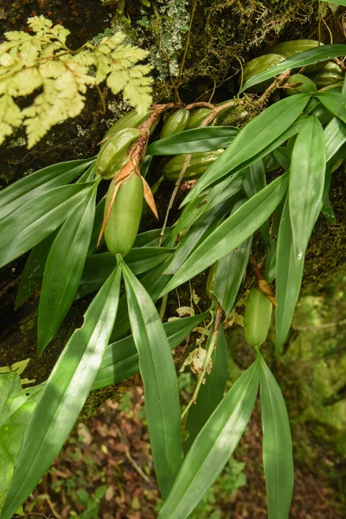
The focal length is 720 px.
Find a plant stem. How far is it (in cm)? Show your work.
Location: (206, 359)
Opposite edges: (182, 419), (219, 303)
Size in pixels = √((219 - 182)² + (419 - 303)²) = 122 px
Real size ≈ 8.5 cm
Depth = focal length × real size / size in pixels = 720 × 8.5 / 122 = 50.2 cm
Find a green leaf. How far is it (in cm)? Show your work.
Location: (156, 381)
Opposite edges: (123, 262), (166, 496)
Size in pixels = √((166 - 123)² + (496 - 262)²) = 238 px
Real size ≈ 14.6 cm
Depth = focal length × real size / size in pixels = 720 × 14.6 / 238 = 44.2 cm
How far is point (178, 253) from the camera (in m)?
0.502
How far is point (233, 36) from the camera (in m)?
0.527
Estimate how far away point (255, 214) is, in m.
0.442
